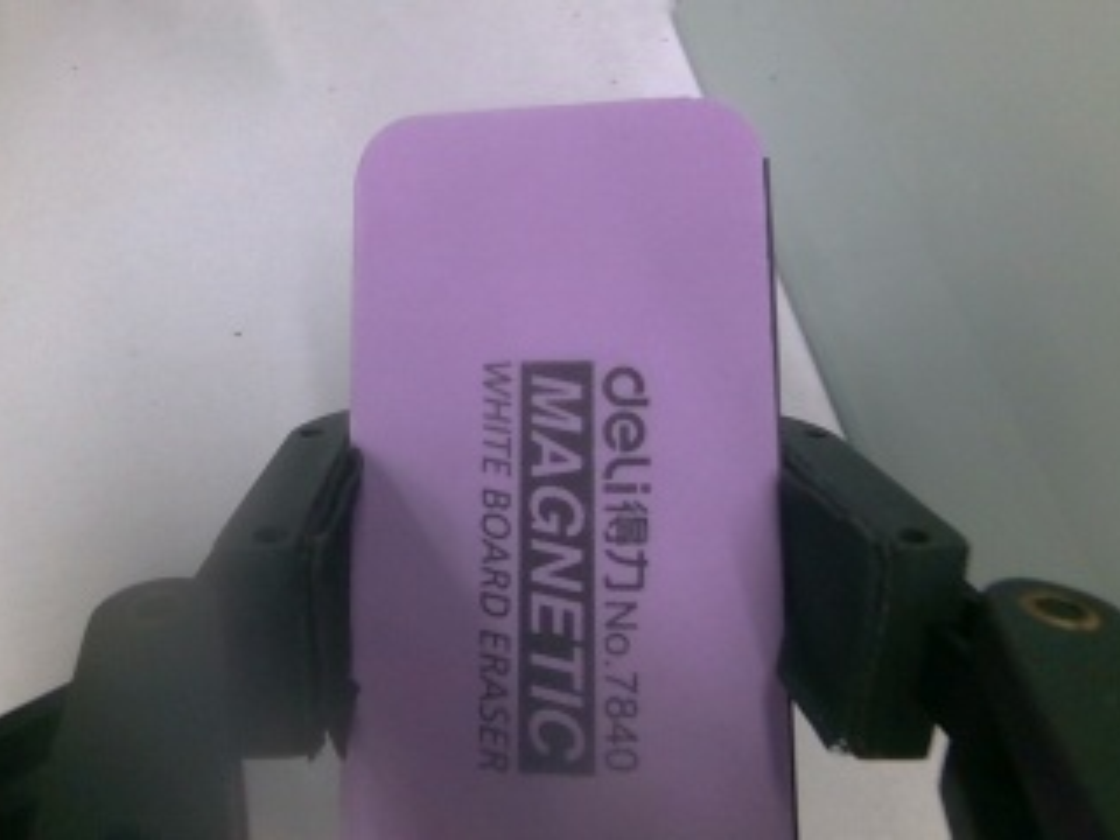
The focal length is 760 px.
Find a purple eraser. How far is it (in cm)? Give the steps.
Pixel: (575, 712)
Opposite edges: (365, 470), (775, 470)
Apparent size = 775 − 365 = 410 px
Real size ≈ 4.1 cm
Distance = focal length × real size ÷ apparent size = 760 × 4.1 ÷ 410 = 7.6 cm
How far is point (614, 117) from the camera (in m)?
0.083
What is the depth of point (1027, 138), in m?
0.116
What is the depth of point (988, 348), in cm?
12.4
